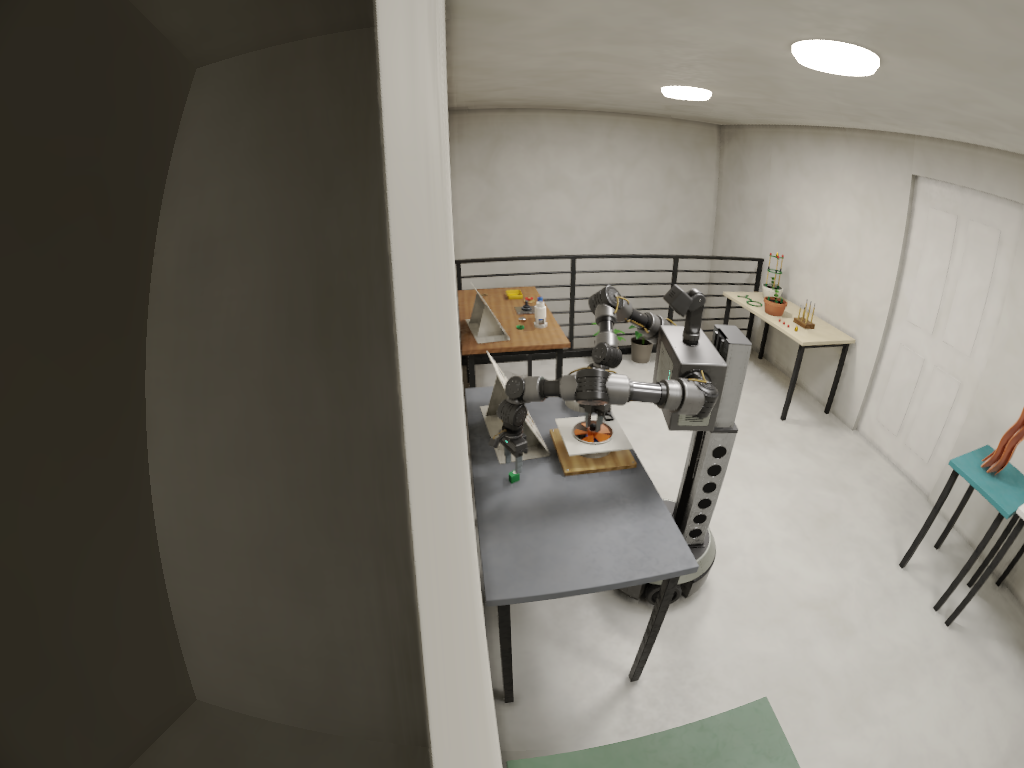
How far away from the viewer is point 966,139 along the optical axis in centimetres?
154.0

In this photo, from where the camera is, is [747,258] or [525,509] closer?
[525,509]

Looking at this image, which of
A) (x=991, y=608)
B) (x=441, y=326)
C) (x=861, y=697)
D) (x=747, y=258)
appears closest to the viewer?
(x=441, y=326)

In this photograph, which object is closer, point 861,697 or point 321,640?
point 321,640

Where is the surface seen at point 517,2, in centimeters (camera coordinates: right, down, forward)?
(1.7, -116.3, 109.1)

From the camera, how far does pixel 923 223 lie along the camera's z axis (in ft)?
7.170

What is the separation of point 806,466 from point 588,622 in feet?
6.513

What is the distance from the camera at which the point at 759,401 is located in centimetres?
357.8

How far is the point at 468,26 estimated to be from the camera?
4.382 ft

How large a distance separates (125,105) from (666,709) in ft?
6.871

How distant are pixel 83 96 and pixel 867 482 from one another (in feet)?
12.074

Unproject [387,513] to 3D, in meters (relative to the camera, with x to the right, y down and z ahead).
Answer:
(-0.176, 0.183, 0.627)

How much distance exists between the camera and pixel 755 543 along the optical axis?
7.313 feet

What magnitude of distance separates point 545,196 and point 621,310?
341.4cm

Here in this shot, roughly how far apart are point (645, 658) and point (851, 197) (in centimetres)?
356.6

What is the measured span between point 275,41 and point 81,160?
0.225 metres

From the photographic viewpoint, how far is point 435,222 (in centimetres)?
6.8

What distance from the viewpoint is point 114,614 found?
0.324 ft

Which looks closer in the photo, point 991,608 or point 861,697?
point 861,697

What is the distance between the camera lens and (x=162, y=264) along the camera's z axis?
0.490 feet

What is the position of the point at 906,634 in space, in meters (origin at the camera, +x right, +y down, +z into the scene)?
(1.975, 1.254, 1.498)

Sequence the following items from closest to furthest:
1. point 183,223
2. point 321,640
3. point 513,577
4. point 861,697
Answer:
1. point 183,223
2. point 321,640
3. point 513,577
4. point 861,697

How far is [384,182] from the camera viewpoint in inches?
30.70
